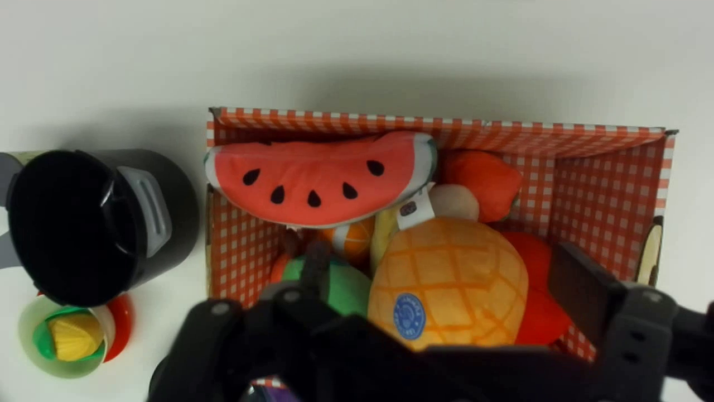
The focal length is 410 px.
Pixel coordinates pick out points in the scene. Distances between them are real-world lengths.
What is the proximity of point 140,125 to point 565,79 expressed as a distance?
34.4 cm

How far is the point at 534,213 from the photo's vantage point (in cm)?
32.3

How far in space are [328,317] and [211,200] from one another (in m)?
0.173

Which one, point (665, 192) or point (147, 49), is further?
point (147, 49)

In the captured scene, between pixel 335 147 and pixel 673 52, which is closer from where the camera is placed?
pixel 335 147

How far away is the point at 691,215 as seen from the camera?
0.305 m

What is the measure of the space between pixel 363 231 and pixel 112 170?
171 millimetres

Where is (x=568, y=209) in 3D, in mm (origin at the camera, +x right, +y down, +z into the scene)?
(151, 5, 294)

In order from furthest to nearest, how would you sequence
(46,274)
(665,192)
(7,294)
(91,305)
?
(7,294) → (46,274) → (91,305) → (665,192)

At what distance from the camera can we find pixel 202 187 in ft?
1.156

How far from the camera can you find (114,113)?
353mm

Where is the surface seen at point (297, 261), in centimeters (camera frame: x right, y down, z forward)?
(-4.1, 3.9, 27.1)

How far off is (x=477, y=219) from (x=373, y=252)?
7.4 centimetres

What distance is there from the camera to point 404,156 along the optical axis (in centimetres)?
22.5

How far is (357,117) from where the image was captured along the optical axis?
0.765 feet

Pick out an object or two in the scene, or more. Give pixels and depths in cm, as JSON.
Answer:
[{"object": "green toy", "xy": [346, 285], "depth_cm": 26.3}, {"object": "watermelon slice toy", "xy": [313, 181], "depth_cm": 24.3}, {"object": "red-checked open box", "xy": [608, 186], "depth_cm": 25.3}]

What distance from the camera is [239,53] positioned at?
1.084ft

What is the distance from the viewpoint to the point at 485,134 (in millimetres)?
235
